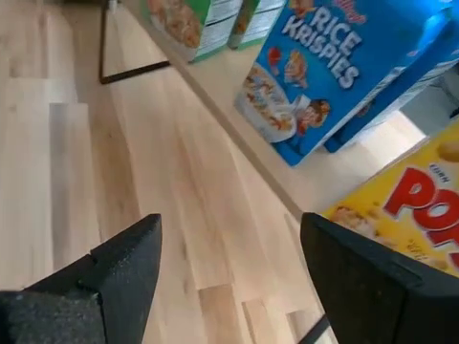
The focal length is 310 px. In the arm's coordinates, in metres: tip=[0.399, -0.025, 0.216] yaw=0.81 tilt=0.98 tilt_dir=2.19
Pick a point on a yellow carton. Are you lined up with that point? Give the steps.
Yellow carton: at (427, 208)
Where the gripper would land, going straight down: (151, 322)
Gap right in the picture ≈ 0.107 m
Gap up in the picture ≈ 0.026 m
Picture right, in the arm's axes = (cos(yaw), sin(yaw)) = (cos(0.81), sin(0.81)) = (0.689, 0.724)
Picture up, in the arm's axes = (-sin(yaw), cos(yaw)) = (-0.724, 0.689)
Move = gap right × picture right + gap up × picture up = 0.107 × (0.689, 0.724) + 0.026 × (-0.724, 0.689) = (0.055, 0.095) m
Target = tip + move = (0.399, -0.025) + (0.055, 0.095) = (0.454, 0.070) m
Length of the move = √(0.055² + 0.095²) = 0.110 m
Lined up (within 0.02 m)? 0.110 ≥ 0.02, so no
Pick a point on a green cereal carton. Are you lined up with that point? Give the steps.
Green cereal carton: at (194, 22)
Where the gripper would land, going straight down: (151, 322)
Gap right in the picture ≈ -0.010 m (as if seen from straight overhead; perspective puts the point's pixel right of the landing spot)
Gap up in the picture ≈ 0.188 m
Picture right, in the arm's axes = (cos(yaw), sin(yaw)) = (cos(0.81), sin(0.81)) = (0.689, 0.724)
Picture up, in the arm's axes = (-sin(yaw), cos(yaw)) = (-0.724, 0.689)
Move = gap right × picture right + gap up × picture up = -0.010 × (0.689, 0.724) + 0.188 × (-0.724, 0.689) = (-0.143, 0.122) m
Target = tip + move = (0.399, -0.025) + (-0.143, 0.122) = (0.256, 0.097) m
Length of the move = √((-0.143)² + 0.122²) = 0.188 m
Lined up (within 0.02 m)? 0.188 ≥ 0.02, so no
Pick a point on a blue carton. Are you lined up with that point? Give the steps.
Blue carton: at (343, 44)
Where the gripper would land, going straight down: (151, 322)
Gap right in the picture ≈ 0.064 m
Gap up in the picture ≈ 0.109 m
Picture right, in the arm's axes = (cos(yaw), sin(yaw)) = (cos(0.81), sin(0.81)) = (0.689, 0.724)
Picture up, in the arm's axes = (-sin(yaw), cos(yaw)) = (-0.724, 0.689)
Move = gap right × picture right + gap up × picture up = 0.064 × (0.689, 0.724) + 0.109 × (-0.724, 0.689) = (-0.035, 0.121) m
Target = tip + move = (0.399, -0.025) + (-0.035, 0.121) = (0.364, 0.096) m
Length of the move = √((-0.035)² + 0.121²) = 0.126 m
Lined up (within 0.02 m)? 0.126 ≥ 0.02, so no
